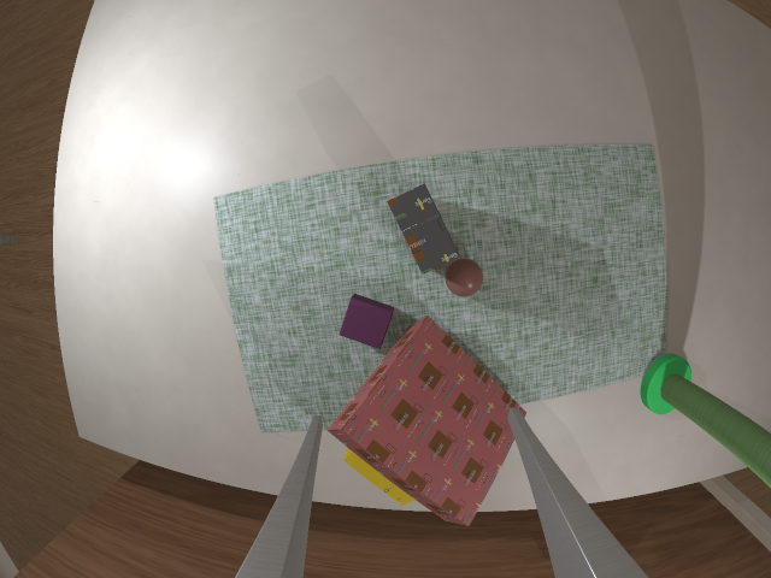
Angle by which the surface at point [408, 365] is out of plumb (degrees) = 48
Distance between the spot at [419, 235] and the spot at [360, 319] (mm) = 129
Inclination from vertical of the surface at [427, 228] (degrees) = 90
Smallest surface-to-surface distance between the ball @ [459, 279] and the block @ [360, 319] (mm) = 65
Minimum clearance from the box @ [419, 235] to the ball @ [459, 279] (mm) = 11
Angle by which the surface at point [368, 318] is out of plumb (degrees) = 90
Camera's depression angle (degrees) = 81
